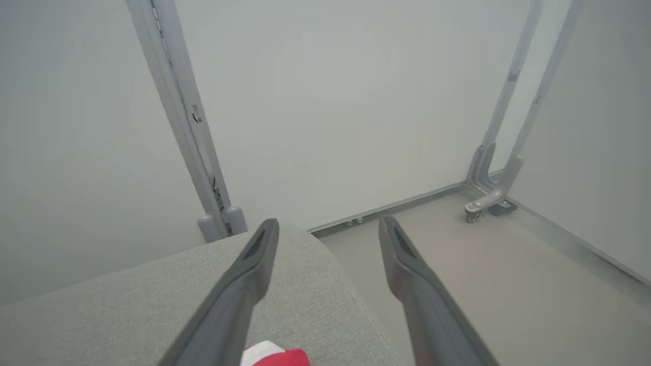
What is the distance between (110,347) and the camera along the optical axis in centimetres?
24.5

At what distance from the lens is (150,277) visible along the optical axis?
1.063ft

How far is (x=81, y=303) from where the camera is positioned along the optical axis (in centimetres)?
28.9

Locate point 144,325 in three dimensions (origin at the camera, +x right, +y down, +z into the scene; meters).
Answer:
(-0.197, 0.159, 0.267)

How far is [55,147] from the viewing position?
1.392ft

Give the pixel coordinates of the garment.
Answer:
[277, 357]

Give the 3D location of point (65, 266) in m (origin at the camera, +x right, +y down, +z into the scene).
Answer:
(-0.581, 0.191, 0.535)

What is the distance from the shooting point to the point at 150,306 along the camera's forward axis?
28.7 centimetres

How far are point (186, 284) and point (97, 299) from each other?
10.6 centimetres

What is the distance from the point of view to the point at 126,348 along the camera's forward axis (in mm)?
245

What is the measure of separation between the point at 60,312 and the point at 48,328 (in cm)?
2.0

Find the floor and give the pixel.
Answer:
(483, 275)

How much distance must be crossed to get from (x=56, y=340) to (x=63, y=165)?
34.2cm

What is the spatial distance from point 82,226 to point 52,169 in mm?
140

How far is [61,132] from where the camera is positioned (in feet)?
1.370

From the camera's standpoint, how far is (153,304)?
28.9 centimetres
